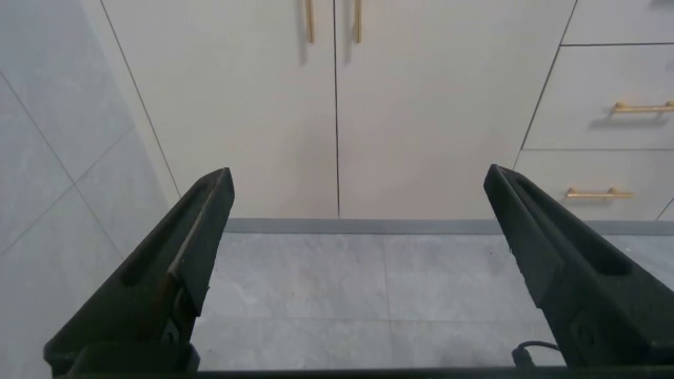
### Pixel x=463, y=203 or pixel x=371, y=75, farther from camera? Format: JSON
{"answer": "pixel x=463, y=203"}

### Checking: how far is pixel x=57, y=247 from my camera right now in inches? A rough figure will do. Format: JSON
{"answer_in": 22}

### Order pixel x=260, y=301 and pixel x=531, y=66 by distance to the camera: which is closest? Format: JSON
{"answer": "pixel x=531, y=66"}

### How far into the scene is pixel x=219, y=25, counting from the camera in inches? A rough figure will do. Format: JSON
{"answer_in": 25}

### Tell me if pixel x=657, y=176 is nearer to the camera than 80 inches. Format: JSON
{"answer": true}

### Estimate, in the real 3D scene, the distance from pixel x=657, y=176 to pixel x=463, y=203. Measure in inches. A rough figure will do. Format: JSON
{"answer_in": 18}

